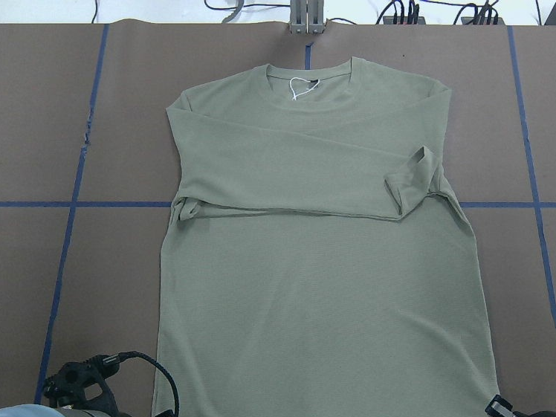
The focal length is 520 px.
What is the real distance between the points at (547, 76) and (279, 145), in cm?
53.2
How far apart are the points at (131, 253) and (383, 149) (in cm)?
47.3
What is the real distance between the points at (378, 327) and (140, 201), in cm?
46.0
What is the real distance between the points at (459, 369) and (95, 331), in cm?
57.0
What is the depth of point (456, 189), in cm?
91.4
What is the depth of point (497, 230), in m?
0.888
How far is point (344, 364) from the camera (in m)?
0.801
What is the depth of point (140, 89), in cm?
98.3
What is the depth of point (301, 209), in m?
0.885
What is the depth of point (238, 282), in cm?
84.7
